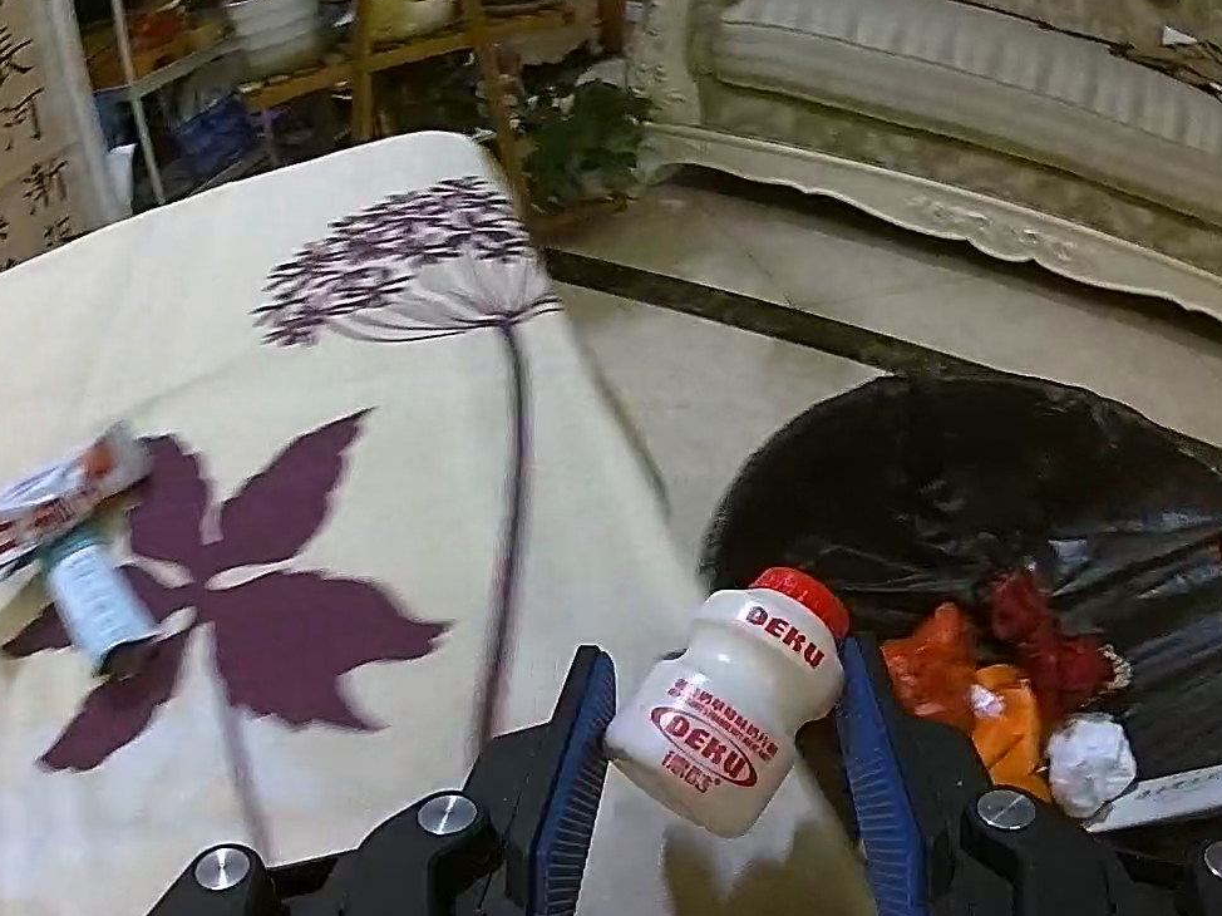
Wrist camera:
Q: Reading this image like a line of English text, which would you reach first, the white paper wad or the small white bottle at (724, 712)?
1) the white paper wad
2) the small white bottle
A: 2)
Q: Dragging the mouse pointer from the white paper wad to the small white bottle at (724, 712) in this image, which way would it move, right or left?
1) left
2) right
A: 1)
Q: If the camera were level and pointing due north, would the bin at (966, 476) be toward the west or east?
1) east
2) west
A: 1)
